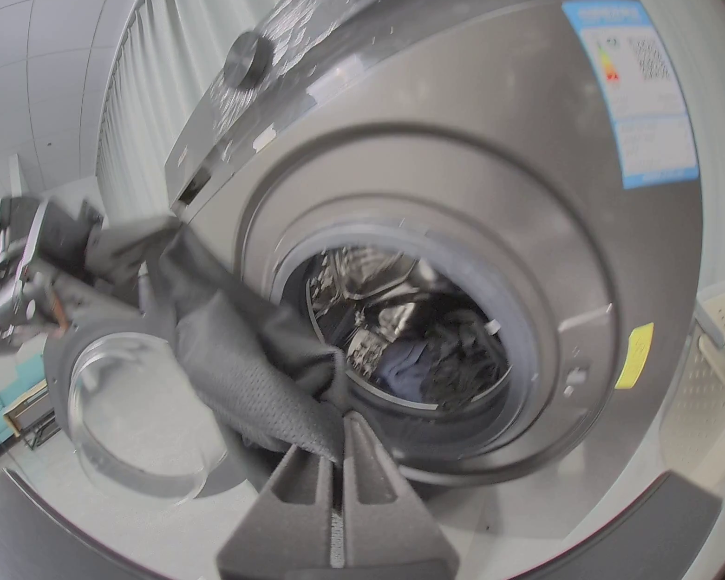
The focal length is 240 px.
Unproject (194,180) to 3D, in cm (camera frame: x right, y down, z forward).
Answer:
(-21.9, -14.7, 25.6)

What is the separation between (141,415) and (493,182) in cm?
52.3

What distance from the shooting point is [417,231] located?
17.5 centimetres

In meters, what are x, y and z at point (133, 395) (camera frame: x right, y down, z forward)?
(-0.344, 0.168, 0.252)

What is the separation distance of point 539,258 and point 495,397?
20.4 centimetres

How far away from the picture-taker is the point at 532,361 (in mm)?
171

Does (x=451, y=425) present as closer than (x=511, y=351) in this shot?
No

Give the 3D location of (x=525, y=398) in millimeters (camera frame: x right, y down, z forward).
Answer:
(147, 96, 185)

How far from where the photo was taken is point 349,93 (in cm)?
13.9

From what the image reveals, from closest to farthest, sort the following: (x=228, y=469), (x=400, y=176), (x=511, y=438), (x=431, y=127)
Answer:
(x=431, y=127), (x=400, y=176), (x=511, y=438), (x=228, y=469)

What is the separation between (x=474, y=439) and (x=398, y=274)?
1.149ft

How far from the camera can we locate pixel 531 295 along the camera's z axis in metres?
0.16

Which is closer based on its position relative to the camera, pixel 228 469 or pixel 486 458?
pixel 486 458

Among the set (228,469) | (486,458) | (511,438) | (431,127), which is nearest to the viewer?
(431,127)

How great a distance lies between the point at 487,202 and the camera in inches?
5.74

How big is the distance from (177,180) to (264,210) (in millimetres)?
187

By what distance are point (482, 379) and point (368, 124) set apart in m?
0.38

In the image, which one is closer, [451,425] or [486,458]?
[486,458]

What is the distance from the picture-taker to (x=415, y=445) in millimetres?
296

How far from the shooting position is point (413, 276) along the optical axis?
0.51 metres

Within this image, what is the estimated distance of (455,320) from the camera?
0.45 metres

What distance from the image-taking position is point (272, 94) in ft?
0.52

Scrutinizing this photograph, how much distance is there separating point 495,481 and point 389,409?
0.19 meters
